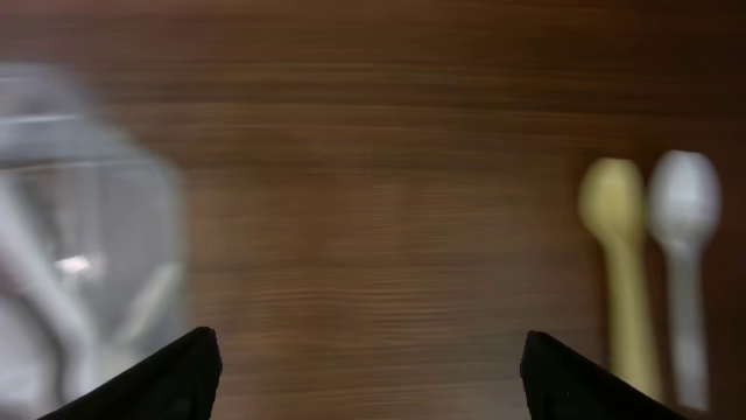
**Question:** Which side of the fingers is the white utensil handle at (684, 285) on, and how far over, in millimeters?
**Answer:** Just about 211 millimeters to the right.

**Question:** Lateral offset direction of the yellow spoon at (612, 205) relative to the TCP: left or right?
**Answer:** I'm going with right.

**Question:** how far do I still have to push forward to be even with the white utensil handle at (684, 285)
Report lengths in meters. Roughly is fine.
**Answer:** 0.14 meters or so.

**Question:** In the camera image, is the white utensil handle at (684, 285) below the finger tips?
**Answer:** No.

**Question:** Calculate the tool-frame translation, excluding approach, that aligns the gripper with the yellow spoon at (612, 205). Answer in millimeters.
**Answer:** You'd move 154 millimeters to the right and 26 millimeters down.

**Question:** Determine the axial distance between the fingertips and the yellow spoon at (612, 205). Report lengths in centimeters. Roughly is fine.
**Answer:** 15 centimeters along the approach axis.

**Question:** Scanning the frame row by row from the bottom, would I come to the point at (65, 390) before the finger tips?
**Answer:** Yes.

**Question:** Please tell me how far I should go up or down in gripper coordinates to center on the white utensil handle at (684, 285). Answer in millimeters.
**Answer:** It's 80 millimeters down in the gripper's frame.

